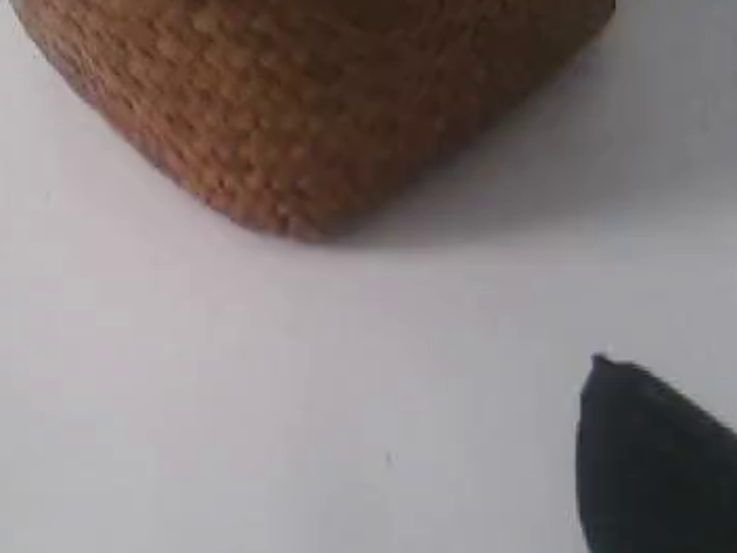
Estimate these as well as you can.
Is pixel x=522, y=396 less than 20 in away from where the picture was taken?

Yes

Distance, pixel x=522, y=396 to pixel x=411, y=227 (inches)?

2.5 in

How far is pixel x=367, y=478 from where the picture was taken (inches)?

10.0 in

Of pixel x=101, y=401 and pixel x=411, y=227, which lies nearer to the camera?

Pixel x=101, y=401

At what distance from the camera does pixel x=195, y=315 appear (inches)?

11.3 in

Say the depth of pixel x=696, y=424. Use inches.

4.2 in

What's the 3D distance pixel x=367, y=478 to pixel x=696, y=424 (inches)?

6.1 in

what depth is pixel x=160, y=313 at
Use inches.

11.3 in

